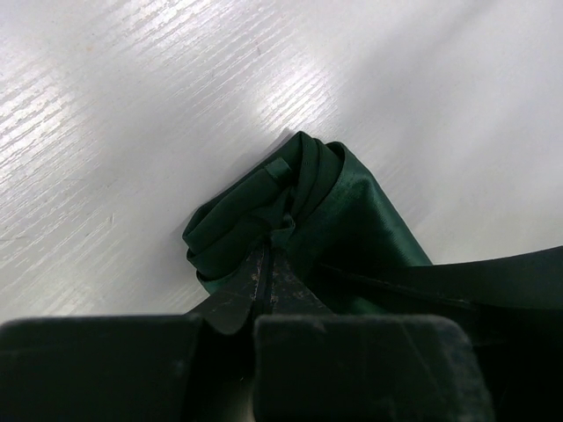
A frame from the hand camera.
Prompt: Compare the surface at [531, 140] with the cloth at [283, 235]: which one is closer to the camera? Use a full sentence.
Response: Looking at the surface at [531, 140] and the cloth at [283, 235], what sits nearer the lens is the cloth at [283, 235].

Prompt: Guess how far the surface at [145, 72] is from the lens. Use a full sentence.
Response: The distance between the lens and the surface at [145, 72] is 12cm.

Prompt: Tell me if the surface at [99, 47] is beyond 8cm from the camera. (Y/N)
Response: Y

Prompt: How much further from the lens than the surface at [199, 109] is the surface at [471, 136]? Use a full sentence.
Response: Compared with the surface at [199, 109], the surface at [471, 136] is farther from the lens by 7cm.

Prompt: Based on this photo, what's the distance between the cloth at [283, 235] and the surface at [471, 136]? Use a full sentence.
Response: The vector from the cloth at [283, 235] to the surface at [471, 136] has a length of 13cm.

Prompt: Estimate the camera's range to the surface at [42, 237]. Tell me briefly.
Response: The camera is separated from the surface at [42, 237] by 12cm.

